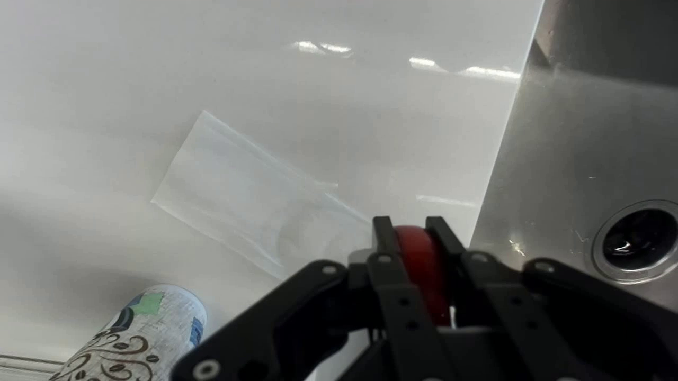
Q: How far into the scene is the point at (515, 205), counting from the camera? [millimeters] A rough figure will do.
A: about 454 millimetres
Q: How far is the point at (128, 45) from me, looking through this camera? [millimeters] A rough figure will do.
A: about 234 millimetres
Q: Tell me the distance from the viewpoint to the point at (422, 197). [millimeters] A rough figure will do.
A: about 266 millimetres
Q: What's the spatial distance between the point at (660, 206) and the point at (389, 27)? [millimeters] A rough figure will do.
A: about 427 millimetres
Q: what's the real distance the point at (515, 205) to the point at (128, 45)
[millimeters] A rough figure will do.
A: about 412 millimetres
